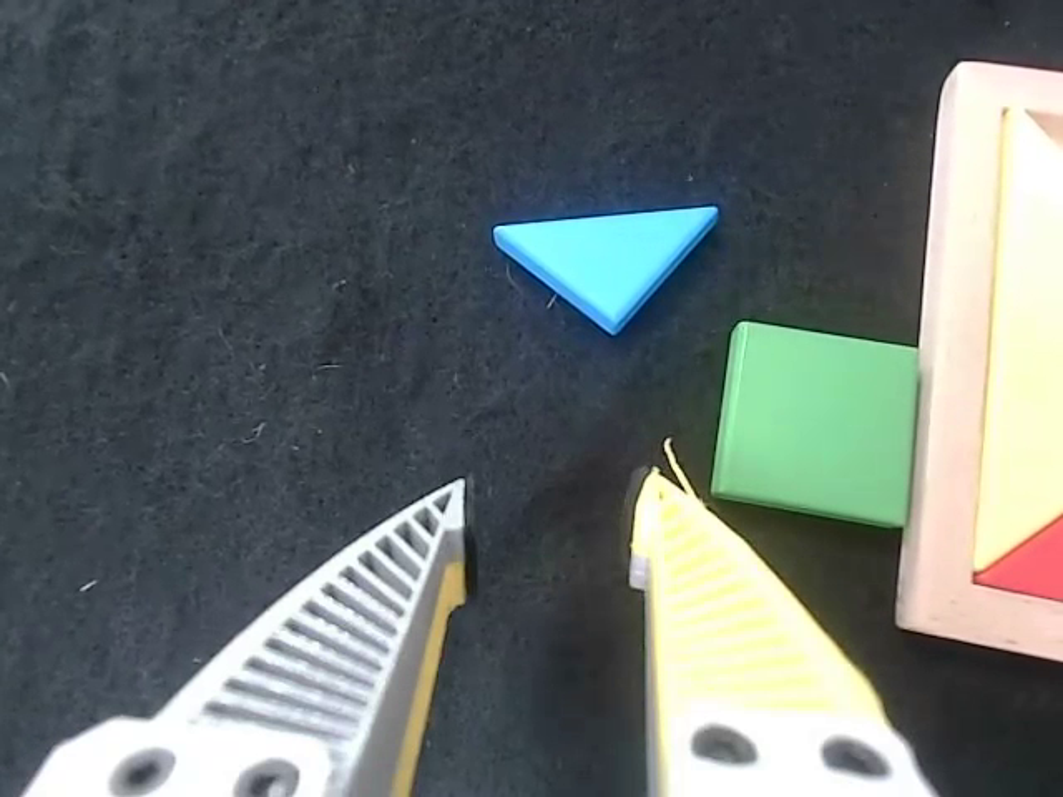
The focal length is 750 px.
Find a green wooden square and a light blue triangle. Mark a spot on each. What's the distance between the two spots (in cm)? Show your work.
Green wooden square: at (814, 420), depth ≈ 14.5 cm
Light blue triangle: at (613, 256), depth ≈ 15.9 cm
Offset across the image ≈ 5.0 cm
Depth offset = 15.9 - 14.5 = 1.4 cm
Total distance = √(offset across the image² + depth offset²) = √(5.0² + 1.4²) = 5.2 cm
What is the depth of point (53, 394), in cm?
17.1
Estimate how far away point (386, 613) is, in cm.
9.9
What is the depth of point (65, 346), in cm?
17.4
